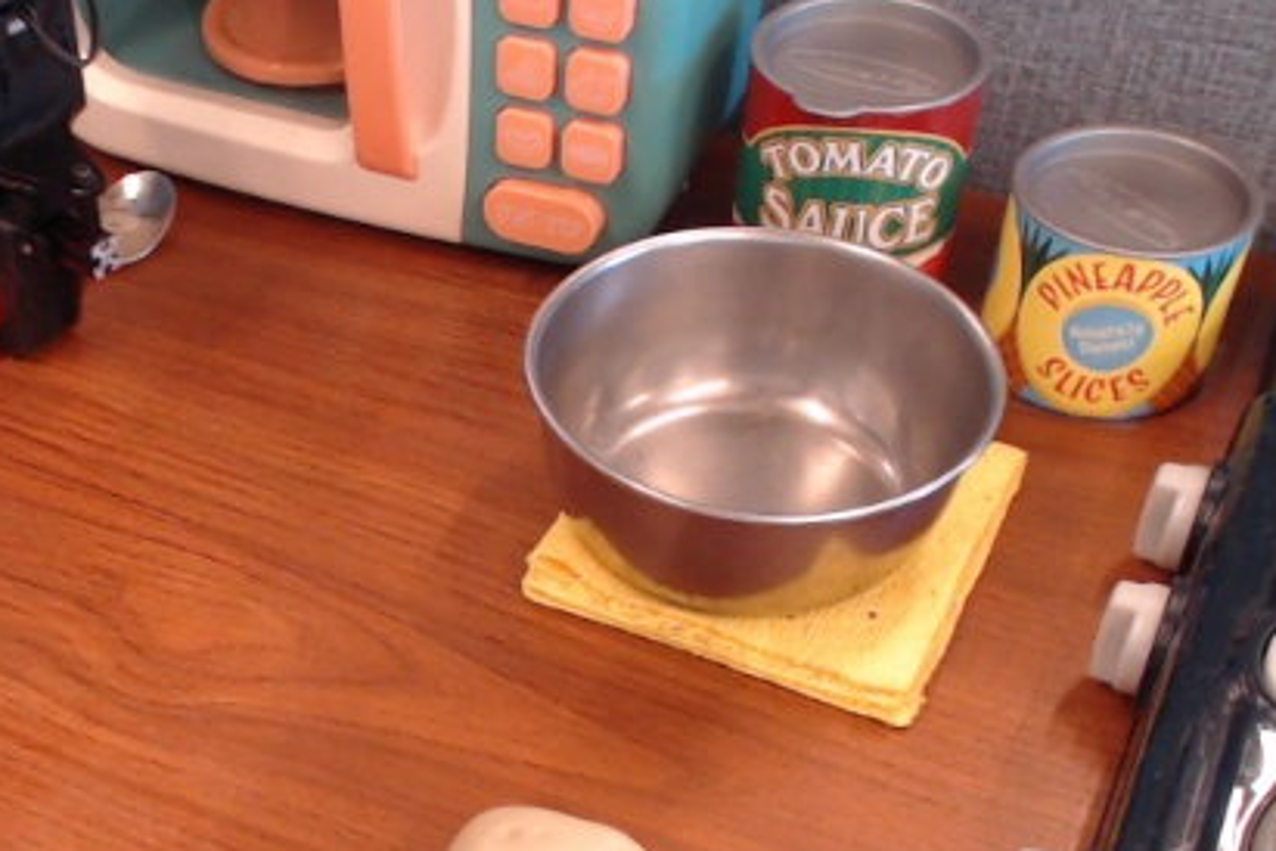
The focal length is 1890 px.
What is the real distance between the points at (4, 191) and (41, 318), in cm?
3.8
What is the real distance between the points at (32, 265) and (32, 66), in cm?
5.5
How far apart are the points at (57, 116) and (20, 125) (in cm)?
1.3
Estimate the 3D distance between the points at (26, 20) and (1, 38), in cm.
1.0
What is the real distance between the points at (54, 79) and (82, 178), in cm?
4.2
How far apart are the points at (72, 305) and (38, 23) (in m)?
0.083
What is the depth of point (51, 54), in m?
0.532
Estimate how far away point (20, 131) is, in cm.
53.5
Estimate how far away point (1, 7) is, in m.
0.511
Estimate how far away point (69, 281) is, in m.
0.563
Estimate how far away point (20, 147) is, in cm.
52.9
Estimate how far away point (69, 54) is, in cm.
53.7
